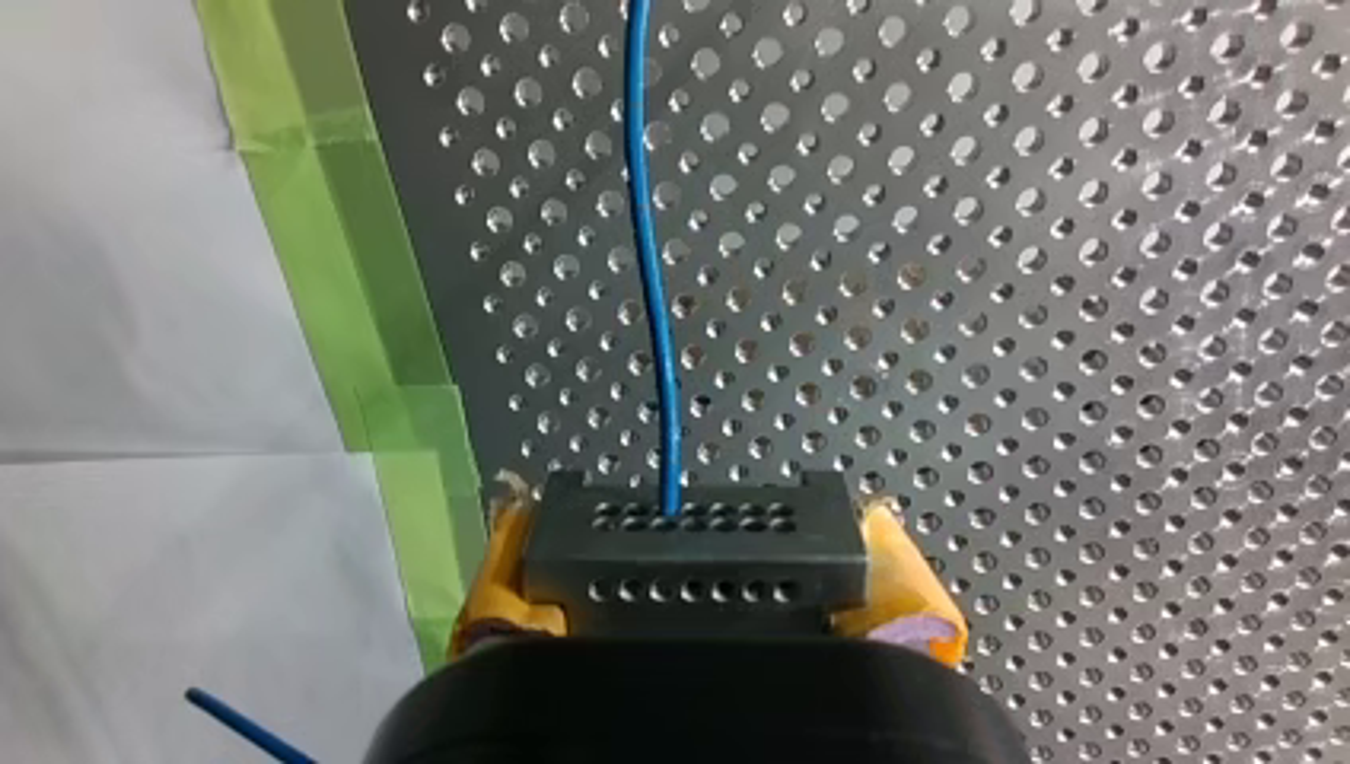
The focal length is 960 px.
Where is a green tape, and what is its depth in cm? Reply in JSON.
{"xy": [278, 39], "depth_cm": 31.9}
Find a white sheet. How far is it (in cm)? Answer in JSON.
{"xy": [198, 571], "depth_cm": 42.1}
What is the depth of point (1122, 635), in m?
0.387
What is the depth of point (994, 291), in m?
0.336
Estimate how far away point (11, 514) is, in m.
0.417
